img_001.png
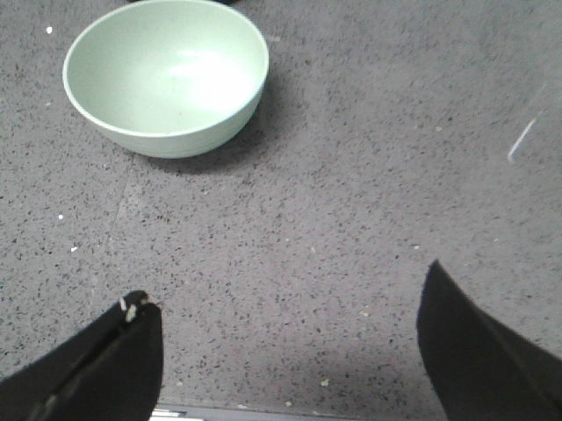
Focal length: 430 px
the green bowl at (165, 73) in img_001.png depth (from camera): 13.7 inches
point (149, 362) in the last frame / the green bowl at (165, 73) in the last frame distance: 11.3 inches
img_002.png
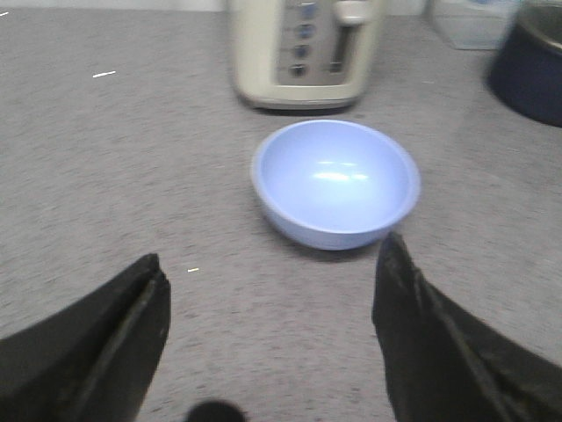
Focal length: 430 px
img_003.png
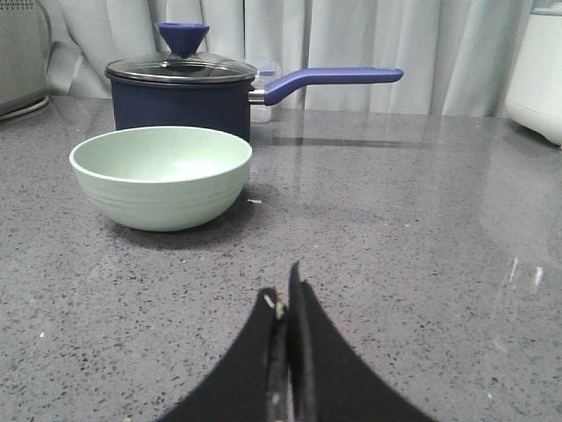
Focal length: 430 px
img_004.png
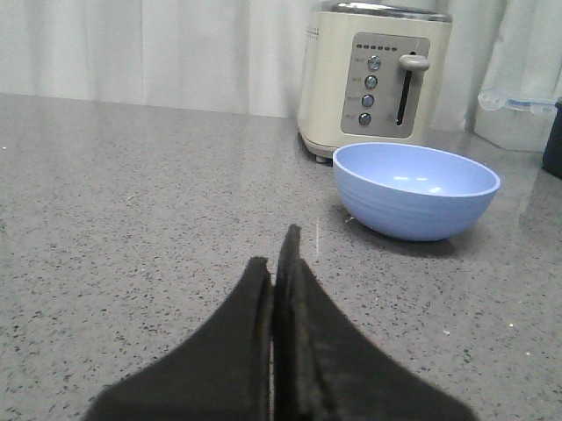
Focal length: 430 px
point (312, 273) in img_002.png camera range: 13.7 inches
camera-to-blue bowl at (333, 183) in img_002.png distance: 15.9 inches
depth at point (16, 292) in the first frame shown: 10.1 inches
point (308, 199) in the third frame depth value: 15.3 inches
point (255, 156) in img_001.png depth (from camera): 12.1 inches
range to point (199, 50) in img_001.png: 13.5 inches
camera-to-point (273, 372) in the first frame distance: 9.2 inches
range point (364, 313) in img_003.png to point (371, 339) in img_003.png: 0.8 inches
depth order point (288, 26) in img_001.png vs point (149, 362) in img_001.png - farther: Point (288, 26) in img_001.png
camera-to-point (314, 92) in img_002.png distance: 18.2 inches
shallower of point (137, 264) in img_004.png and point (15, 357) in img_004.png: Point (15, 357) in img_004.png
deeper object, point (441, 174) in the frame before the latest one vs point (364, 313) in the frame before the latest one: Point (441, 174) in the frame before the latest one
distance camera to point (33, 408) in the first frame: 2.6 inches
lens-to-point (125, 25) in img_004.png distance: 27.1 inches
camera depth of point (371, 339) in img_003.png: 8.9 inches
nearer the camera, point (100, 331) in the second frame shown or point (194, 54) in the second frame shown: Point (100, 331) in the second frame shown
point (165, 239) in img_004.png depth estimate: 12.7 inches
